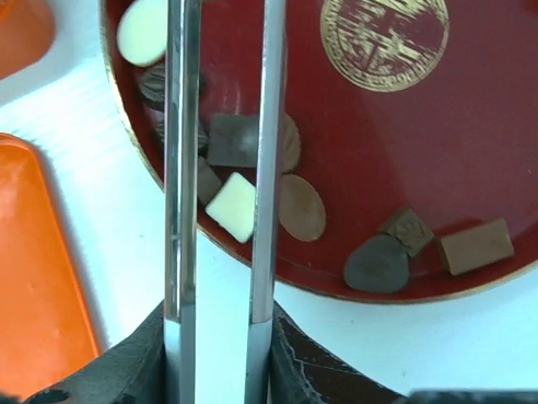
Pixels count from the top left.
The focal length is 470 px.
Input: Rotating the image by a full turn, which half holds the gold emblem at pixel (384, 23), left or right?
Options: right | left
Output: right
Input: If the image were flipped top to bottom before planning, on which side, left or right, would the gold emblem appear?
Options: right | left
Output: right
